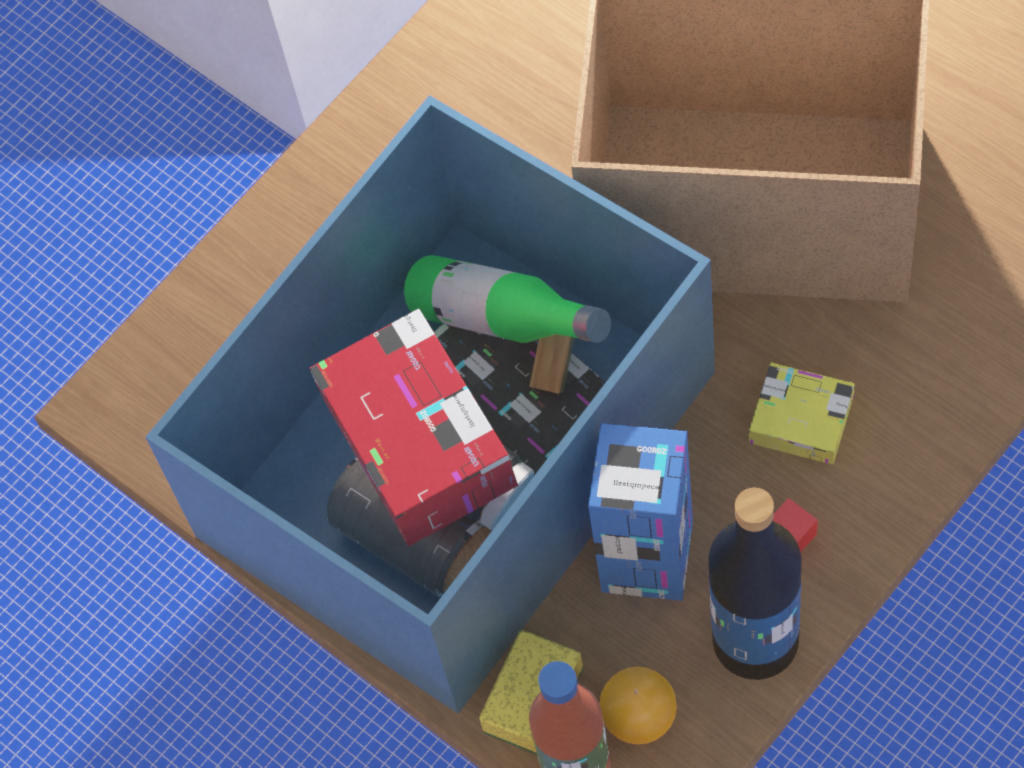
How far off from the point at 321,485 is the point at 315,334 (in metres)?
0.143

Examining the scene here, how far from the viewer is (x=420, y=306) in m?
2.457

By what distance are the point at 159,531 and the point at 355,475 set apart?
0.994 meters

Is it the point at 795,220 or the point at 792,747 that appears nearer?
the point at 795,220

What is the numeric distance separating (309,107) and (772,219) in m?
1.199

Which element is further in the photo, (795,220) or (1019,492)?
(1019,492)

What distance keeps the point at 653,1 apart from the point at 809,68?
174mm

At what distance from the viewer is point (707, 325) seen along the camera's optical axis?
2.361 meters

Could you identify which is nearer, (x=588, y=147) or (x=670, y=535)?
(x=670, y=535)

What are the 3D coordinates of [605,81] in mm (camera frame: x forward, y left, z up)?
(2521, -88, 286)

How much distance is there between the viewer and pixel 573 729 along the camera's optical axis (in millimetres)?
2154

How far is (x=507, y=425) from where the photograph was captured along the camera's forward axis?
2426 millimetres

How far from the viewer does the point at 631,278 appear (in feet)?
7.829

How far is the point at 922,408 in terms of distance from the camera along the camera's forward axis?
2.428 meters

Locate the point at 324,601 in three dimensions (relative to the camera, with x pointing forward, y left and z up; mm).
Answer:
(2313, 163, -189)

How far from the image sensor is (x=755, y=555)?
212.7 cm

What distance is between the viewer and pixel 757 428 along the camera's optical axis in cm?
240.2
